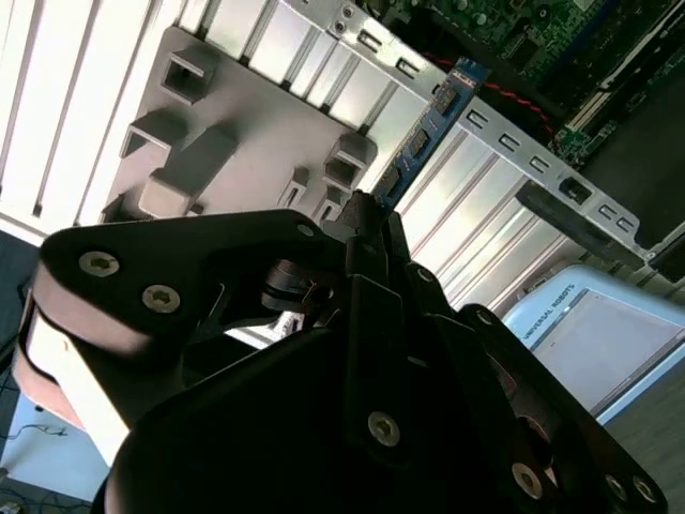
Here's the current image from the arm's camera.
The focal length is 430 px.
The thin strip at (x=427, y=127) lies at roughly 6.0 inches from the camera.
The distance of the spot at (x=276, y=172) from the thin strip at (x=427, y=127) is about 10.7 inches.
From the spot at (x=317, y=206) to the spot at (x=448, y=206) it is 5.2 inches.
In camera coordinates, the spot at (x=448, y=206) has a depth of 16.7 inches.
